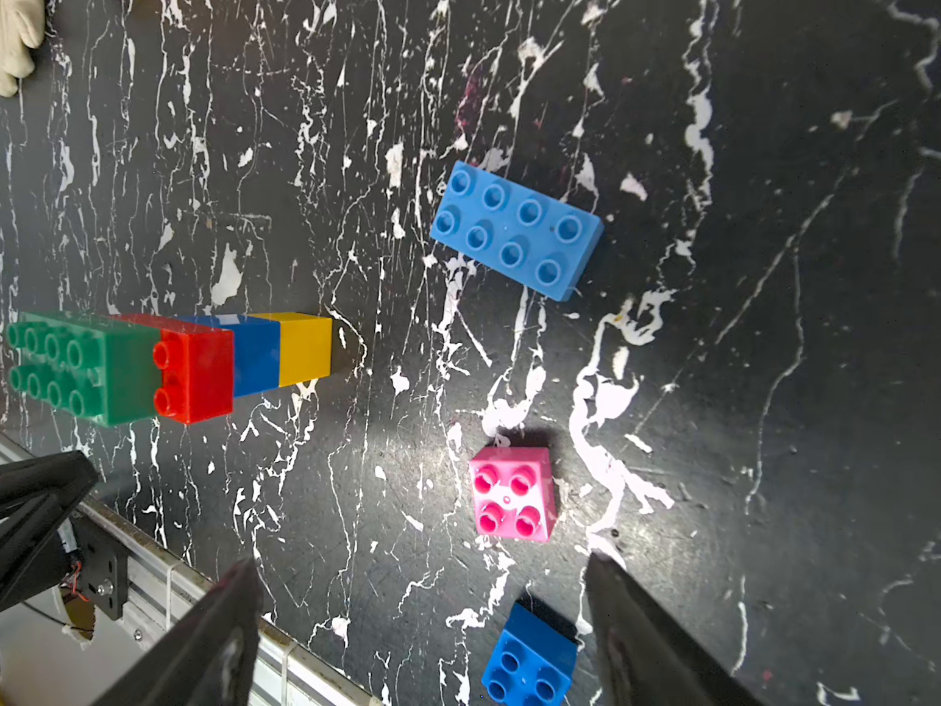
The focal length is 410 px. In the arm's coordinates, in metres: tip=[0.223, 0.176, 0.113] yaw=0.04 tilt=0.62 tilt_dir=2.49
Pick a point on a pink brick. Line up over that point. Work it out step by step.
Pink brick: pixel (512, 494)
Going straight down, the gripper lands at: (528, 462)
Gap right in the image ≈ -0.006 m
Gap up in the image ≈ -0.014 m
Image right, in the arm's axes = (cos(yaw), sin(yaw)) = (cos(0.04), sin(0.04)) = (0.999, 0.040)
Image up, in the arm's axes = (-sin(yaw), cos(yaw)) = (-0.040, 0.999)
Move = gap right × image right + gap up × image up = -0.006 × (0.999, 0.040) + (-0.014) × (-0.040, 0.999) = (-0.005, -0.014) m
Target = tip + move = (0.223, 0.176) + (-0.005, -0.014) = (0.218, 0.162) m
Distance to move = √((-0.005)² + (-0.014)²) = 0.015 m
Lined up to begin with (within 0.02 m)? 0.015 < 0.02, so yes
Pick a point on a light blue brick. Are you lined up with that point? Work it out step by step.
Light blue brick: pixel (518, 231)
Going straight down, the gripper lands at: (528, 462)
Gap right in the image ≈ -0.006 m
Gap up in the image ≈ 0.086 m
Image right, in the arm's axes = (cos(yaw), sin(yaw)) = (cos(0.04), sin(0.04)) = (0.999, 0.040)
Image up, in the arm's axes = (-sin(yaw), cos(yaw)) = (-0.040, 0.999)
Move = gap right × image right + gap up × image up = -0.006 × (0.999, 0.040) + 0.086 × (-0.040, 0.999) = (-0.009, 0.086) m
Target = tip + move = (0.223, 0.176) + (-0.009, 0.086) = (0.214, 0.262) m
Distance to move = √((-0.009)² + 0.086²) = 0.086 m
Lined up (within 0.02 m)? 0.086 ≥ 0.02, so no
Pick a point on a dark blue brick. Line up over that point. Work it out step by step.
Dark blue brick: pixel (531, 658)
Going straight down, the gripper lands at: (528, 462)
Gap right in the image ≈ 0.004 m
Gap up in the image ≈ -0.081 m
Image right, in the arm's axes = (cos(yaw), sin(yaw)) = (cos(0.04), sin(0.04)) = (0.999, 0.040)
Image up, in the arm's axes = (-sin(yaw), cos(yaw)) = (-0.040, 0.999)
Move = gap right × image right + gap up × image up = 0.004 × (0.999, 0.040) + (-0.081) × (-0.040, 0.999) = (0.007, -0.081) m
Target = tip + move = (0.223, 0.176) + (0.007, -0.081) = (0.230, 0.095) m
Distance to move = √(0.007² + (-0.081)²) = 0.081 m
Lined up to begin with (within 0.02 m)? 0.081 ≥ 0.02, so no
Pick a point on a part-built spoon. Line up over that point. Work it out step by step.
Part-built spoon: pixel (168, 366)
Going straight down, the gripper lands at: (528, 462)
Gap right in the image ≈ -0.111 m
Gap up in the image ≈ 0.037 m
Image right, in the arm's axes = (cos(yaw), sin(yaw)) = (cos(0.04), sin(0.04)) = (0.999, 0.040)
Image up, in the arm's axes = (-sin(yaw), cos(yaw)) = (-0.040, 0.999)
Move = gap right × image right + gap up × image up = -0.111 × (0.999, 0.040) + 0.037 × (-0.040, 0.999) = (-0.112, 0.033) m
Target = tip + move = (0.223, 0.176) + (-0.112, 0.033) = (0.111, 0.209) m
Distance to move = √((-0.112)² + 0.033²) = 0.117 m
Lined up to begin with (within 0.02 m)? 0.117 ≥ 0.02, so no
